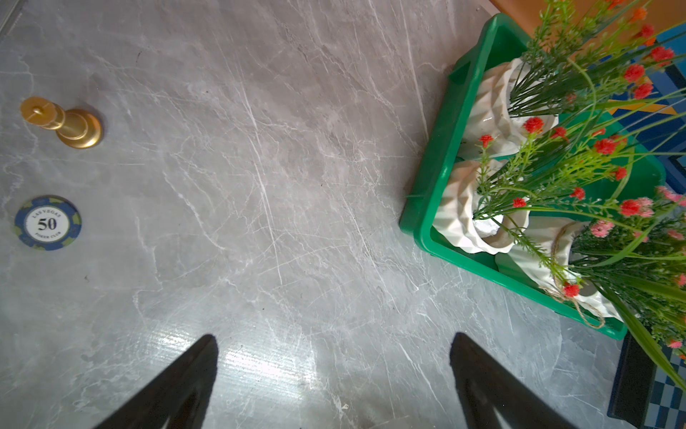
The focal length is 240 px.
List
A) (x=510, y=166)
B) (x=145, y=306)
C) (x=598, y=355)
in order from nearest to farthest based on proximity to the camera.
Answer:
(x=510, y=166)
(x=145, y=306)
(x=598, y=355)

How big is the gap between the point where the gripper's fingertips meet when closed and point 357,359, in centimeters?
21.6

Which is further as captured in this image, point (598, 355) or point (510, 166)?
point (598, 355)

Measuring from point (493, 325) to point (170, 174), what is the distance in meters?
0.434

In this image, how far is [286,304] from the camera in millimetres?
254

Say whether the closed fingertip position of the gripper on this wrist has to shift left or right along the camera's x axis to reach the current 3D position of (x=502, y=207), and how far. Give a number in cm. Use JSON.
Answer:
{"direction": "right", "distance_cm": 14.4}

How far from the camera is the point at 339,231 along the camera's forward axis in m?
0.269

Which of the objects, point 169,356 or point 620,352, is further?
point 620,352

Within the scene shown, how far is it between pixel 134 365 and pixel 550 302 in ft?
1.442

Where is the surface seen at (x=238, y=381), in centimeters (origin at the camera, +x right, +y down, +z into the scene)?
(-9.8, 16.1, 24.1)

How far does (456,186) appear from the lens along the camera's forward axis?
9.08 inches

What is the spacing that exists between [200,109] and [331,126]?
0.127 metres

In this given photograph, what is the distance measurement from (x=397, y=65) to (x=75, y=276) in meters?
0.370

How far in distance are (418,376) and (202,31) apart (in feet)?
1.408

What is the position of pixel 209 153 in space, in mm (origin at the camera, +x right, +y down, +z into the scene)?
(-120, -51, 228)

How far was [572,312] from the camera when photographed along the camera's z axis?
0.970 ft

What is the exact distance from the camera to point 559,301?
28.1 cm

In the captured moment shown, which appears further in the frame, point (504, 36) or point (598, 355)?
point (598, 355)

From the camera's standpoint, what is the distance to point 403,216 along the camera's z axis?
0.285 meters

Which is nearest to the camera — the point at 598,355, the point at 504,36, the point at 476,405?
the point at 476,405

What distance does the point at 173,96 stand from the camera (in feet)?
0.715

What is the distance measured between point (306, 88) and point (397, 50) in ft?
0.406

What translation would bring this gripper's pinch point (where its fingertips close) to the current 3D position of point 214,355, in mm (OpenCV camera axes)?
(-46, 1, -4)

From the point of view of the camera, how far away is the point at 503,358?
34.9 cm

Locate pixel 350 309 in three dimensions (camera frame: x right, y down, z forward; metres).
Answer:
(0.017, 0.105, 0.276)

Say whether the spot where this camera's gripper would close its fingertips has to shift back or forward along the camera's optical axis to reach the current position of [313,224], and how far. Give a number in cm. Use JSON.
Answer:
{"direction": "forward", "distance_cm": 16.5}

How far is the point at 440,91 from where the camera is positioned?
30.4 centimetres
